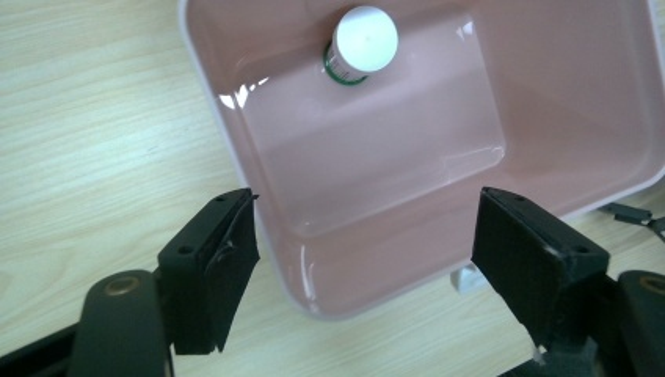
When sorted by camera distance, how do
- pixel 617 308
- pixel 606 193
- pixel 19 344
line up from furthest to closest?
1. pixel 19 344
2. pixel 606 193
3. pixel 617 308

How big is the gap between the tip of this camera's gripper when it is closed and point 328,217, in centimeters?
16.5

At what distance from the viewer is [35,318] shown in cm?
24.3

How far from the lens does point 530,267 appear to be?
0.076 meters

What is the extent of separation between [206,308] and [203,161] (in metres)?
0.203

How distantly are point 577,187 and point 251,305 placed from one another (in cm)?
24.2

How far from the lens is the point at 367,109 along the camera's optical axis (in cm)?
27.3

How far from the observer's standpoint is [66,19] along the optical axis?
22.7 centimetres

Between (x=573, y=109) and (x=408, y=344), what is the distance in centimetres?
22.8

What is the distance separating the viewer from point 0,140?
8.96 inches

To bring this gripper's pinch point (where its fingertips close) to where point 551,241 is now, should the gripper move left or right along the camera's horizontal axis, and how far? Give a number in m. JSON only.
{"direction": "right", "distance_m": 0.036}

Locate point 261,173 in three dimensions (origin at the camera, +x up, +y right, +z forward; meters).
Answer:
(0.012, -0.055, 0.262)

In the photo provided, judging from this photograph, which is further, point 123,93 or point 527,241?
point 123,93

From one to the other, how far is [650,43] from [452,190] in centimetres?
15.1

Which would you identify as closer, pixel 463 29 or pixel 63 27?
pixel 63 27

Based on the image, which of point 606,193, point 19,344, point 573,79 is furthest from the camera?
point 19,344

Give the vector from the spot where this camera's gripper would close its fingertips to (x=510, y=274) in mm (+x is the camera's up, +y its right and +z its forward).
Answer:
(-14, 35, -29)

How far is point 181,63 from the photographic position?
24.3cm

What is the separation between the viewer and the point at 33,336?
9.62 inches

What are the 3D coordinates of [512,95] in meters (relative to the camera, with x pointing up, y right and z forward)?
(0.076, 0.145, 0.274)

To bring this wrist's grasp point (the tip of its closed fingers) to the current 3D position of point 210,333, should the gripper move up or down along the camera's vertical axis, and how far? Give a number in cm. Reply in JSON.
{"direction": "down", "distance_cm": 2.3}

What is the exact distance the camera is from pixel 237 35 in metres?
0.234

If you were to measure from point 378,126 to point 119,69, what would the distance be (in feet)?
0.633

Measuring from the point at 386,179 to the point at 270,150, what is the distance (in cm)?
9.7

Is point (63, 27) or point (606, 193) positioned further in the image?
point (63, 27)

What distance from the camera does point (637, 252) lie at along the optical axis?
0.342 m

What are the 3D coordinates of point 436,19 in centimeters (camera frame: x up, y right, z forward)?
(13.7, 8.4, 27.4)
